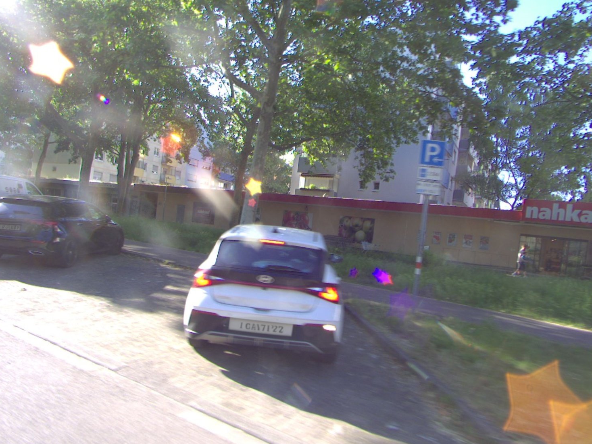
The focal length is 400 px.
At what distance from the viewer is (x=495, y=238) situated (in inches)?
1060

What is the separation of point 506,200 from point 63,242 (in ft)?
113

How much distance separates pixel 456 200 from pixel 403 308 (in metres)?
40.9

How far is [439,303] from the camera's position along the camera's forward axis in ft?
28.0

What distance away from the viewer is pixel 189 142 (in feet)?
123

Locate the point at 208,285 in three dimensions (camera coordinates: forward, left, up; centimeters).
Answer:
(428, 94, -66)

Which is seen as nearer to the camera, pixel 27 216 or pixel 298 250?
pixel 298 250

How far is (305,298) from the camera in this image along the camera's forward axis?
4.17 meters

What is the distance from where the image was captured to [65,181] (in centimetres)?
4956

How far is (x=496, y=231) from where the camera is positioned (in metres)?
27.0

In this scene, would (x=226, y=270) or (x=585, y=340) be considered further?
(x=585, y=340)

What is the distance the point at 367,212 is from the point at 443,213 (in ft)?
21.3

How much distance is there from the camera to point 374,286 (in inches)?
408

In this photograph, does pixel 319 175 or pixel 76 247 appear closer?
pixel 76 247

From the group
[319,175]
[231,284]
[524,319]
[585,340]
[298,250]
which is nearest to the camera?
[231,284]

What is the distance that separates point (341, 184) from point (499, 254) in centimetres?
1422

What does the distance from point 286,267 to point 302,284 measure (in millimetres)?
447

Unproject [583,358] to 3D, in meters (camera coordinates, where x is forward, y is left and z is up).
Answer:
(5.21, -3.86, -1.75)

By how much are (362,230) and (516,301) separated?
23.0m

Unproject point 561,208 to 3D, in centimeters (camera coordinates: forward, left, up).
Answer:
(2334, -1565, 74)

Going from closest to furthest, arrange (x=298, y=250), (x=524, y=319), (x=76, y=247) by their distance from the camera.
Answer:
(x=298, y=250) → (x=524, y=319) → (x=76, y=247)

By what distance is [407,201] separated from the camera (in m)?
32.5

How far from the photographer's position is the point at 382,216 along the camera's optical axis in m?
31.1
